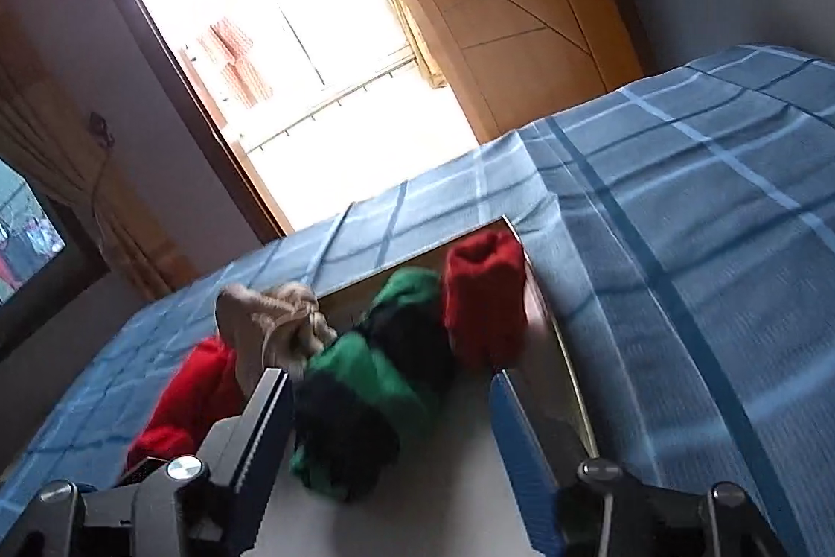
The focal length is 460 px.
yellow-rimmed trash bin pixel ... not in frame
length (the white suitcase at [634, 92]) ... not in this picture
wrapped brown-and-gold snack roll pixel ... no wrapped brown-and-gold snack roll visible
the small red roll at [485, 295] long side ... 7.6 centimeters
